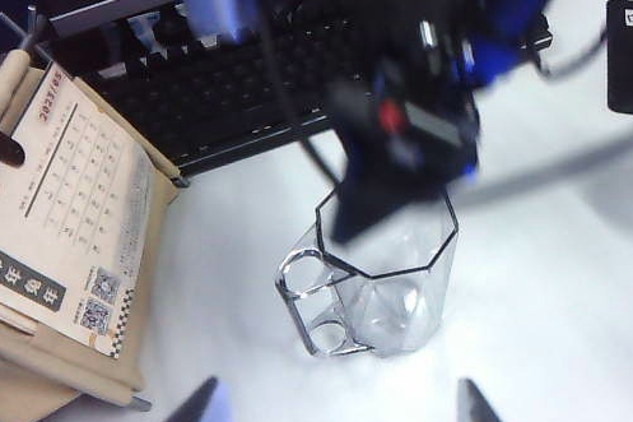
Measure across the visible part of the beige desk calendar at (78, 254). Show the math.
True size ≈ 20.7 cm
Endpoints: (78, 79), (78, 394)
Size in the image = 394 − 79 = 315 px
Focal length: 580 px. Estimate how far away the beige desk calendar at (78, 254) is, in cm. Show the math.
Depth = focal length × true size ÷ size in the image = 580 × 20.7 ÷ 315 = 38.1 cm
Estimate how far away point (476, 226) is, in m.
0.447
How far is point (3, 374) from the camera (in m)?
0.296
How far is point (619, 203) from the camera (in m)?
0.459
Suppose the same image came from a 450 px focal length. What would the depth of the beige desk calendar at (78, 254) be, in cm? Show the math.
Depth = focal length × true size ÷ size in the image = 450 × 20.7 ÷ 315 = 29.6 cm
